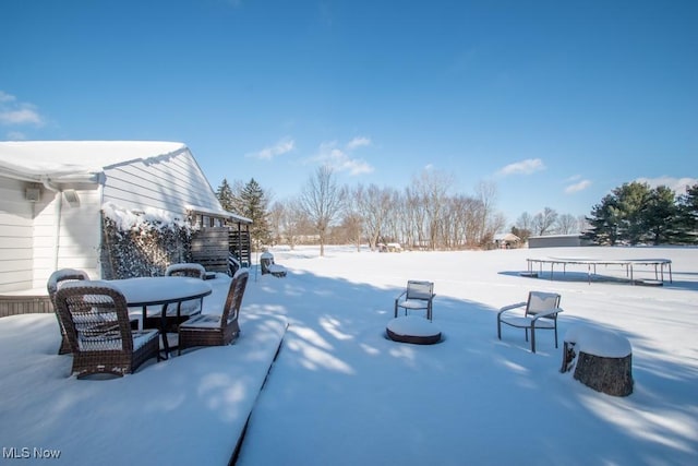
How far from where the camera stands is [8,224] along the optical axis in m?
5.92

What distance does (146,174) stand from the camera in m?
9.27

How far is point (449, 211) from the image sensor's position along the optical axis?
41.4m

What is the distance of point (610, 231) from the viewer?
1270 inches

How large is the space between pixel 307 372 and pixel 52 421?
2.23m

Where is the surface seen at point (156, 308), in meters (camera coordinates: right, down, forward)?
(-3.59, 1.40, 5.46)

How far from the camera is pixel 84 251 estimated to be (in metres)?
6.62

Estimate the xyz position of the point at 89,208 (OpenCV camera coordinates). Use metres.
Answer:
(-5.88, -0.55, 6.65)

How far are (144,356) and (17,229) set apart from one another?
566cm

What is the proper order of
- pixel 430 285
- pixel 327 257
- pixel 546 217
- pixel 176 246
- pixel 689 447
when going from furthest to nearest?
pixel 546 217
pixel 327 257
pixel 176 246
pixel 430 285
pixel 689 447

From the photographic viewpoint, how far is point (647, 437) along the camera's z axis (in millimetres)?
2490

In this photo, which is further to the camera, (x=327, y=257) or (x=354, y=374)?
(x=327, y=257)

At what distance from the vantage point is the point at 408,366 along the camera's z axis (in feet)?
12.5

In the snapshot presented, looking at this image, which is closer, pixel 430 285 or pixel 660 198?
pixel 430 285

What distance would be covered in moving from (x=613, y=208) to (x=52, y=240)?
42.7 metres

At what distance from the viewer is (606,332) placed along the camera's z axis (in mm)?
3289

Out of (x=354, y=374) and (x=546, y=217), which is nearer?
(x=354, y=374)

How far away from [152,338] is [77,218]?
5.34 m

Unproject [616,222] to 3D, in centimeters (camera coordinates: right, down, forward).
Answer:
(2836, -116, 3102)

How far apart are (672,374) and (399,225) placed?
41139 mm

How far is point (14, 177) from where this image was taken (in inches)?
227

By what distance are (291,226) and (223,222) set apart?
26329mm

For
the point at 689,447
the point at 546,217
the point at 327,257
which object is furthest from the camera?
the point at 546,217
